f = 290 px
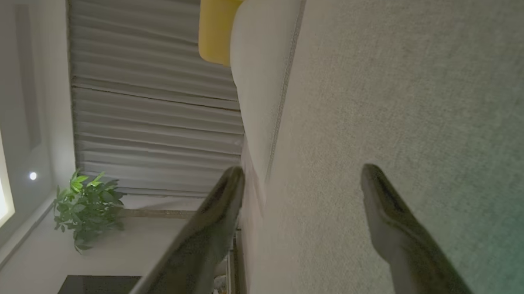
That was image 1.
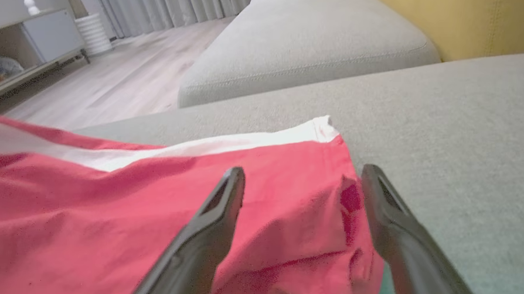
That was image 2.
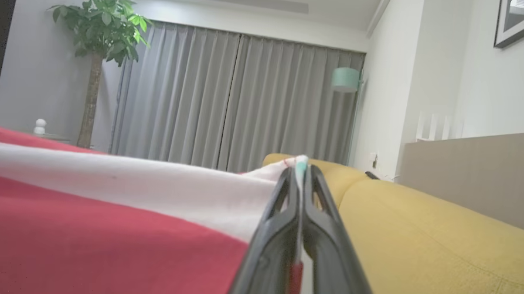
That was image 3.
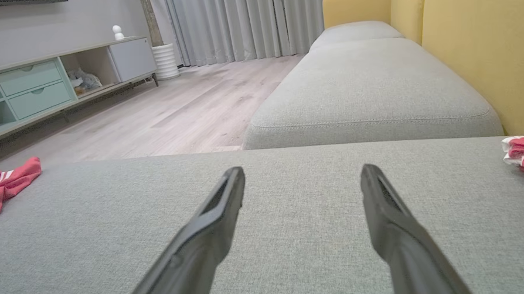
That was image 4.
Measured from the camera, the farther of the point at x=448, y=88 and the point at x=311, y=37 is the point at x=311, y=37.
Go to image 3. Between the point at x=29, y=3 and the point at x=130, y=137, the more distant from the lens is the point at x=130, y=137.
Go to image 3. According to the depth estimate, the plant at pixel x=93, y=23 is 2.9 m from the camera.
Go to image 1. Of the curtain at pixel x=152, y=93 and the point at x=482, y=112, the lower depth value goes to the point at x=482, y=112.
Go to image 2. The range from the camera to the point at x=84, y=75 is 2.5 m.
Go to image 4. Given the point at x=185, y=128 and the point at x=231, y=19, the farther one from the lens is the point at x=231, y=19.
